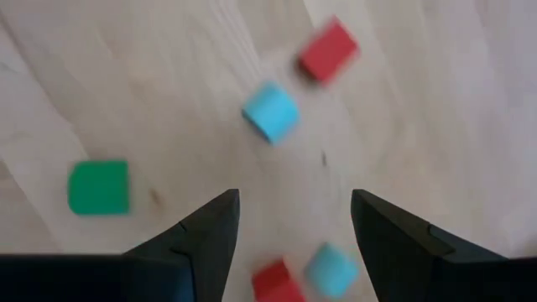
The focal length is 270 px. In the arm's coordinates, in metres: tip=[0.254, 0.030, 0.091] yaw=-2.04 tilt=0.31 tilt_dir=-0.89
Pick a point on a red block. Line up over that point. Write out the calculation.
Red block: pixel (329, 51)
Spot straight below the gripper: (266, 166)
Offset right in the picture ~ 0.042 m
Offset up in the picture ~ 0.083 m
Picture right, in the arm's axes = (cos(yaw), sin(yaw)) = (cos(-2.04), sin(-2.04)) = (-0.452, -0.892)
Picture up, in the arm's axes = (-sin(yaw), cos(yaw)) = (0.892, -0.452)
Move = offset right * picture right + offset up * picture up = 0.042 * (-0.452, -0.892) + 0.083 * (0.892, -0.452) = (0.055, -0.075) m
Goal = tip + move = (0.254, 0.030) + (0.055, -0.075) = (0.309, -0.045) m
Distance to move = sqrt(0.055**2 + (-0.075)**2) = 0.093 m
Lined up before moving (within 0.02 m)? 0.093 >= 0.02, so no
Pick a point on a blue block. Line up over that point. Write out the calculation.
Blue block: pixel (269, 109)
Spot straight below the gripper: (266, 166)
Offset right in the picture ~ 0.000 m
Offset up in the picture ~ 0.042 m
Picture right, in the arm's axes = (cos(yaw), sin(yaw)) = (cos(-2.04), sin(-2.04)) = (-0.452, -0.892)
Picture up, in the arm's axes = (-sin(yaw), cos(yaw)) = (0.892, -0.452)
Move = offset right * picture right + offset up * picture up = 0.000 * (-0.452, -0.892) + 0.042 * (0.892, -0.452) = (0.037, -0.019) m
Goal = tip + move = (0.254, 0.030) + (0.037, -0.019) = (0.291, 0.011) m
Distance to move = sqrt(0.037**2 + (-0.019)**2) = 0.042 m
Lined up before moving (within 0.02 m)? 0.042 >= 0.02, so no
